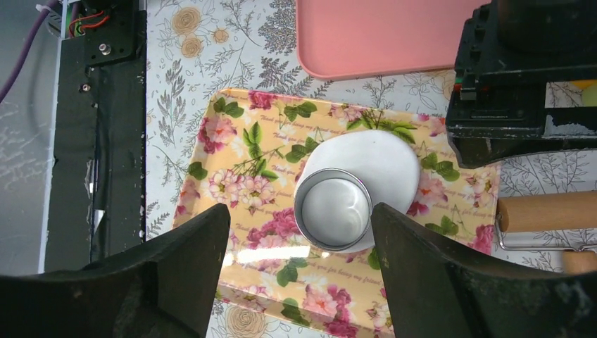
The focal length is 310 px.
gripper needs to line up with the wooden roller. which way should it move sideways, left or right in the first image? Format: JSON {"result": "right"}
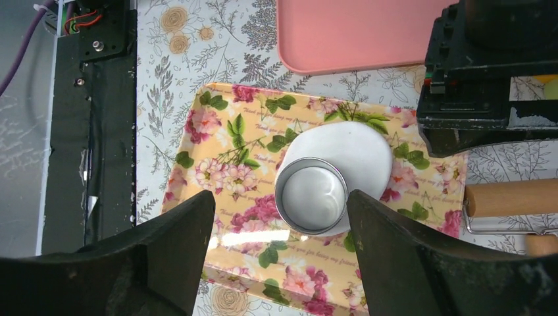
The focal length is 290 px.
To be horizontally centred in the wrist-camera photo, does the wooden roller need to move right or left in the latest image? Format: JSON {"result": "left"}
